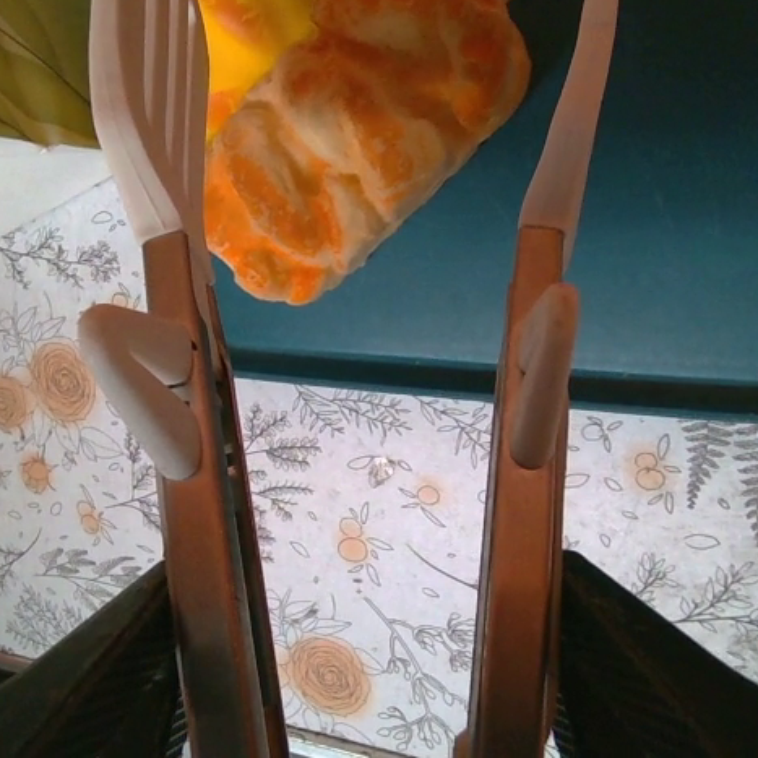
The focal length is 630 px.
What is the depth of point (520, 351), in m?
0.081
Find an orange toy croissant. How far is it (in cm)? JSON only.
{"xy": [354, 140], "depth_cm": 16.7}
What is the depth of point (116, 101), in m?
0.093
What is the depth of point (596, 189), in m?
0.191
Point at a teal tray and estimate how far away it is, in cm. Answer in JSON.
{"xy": [711, 223], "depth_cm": 18.3}
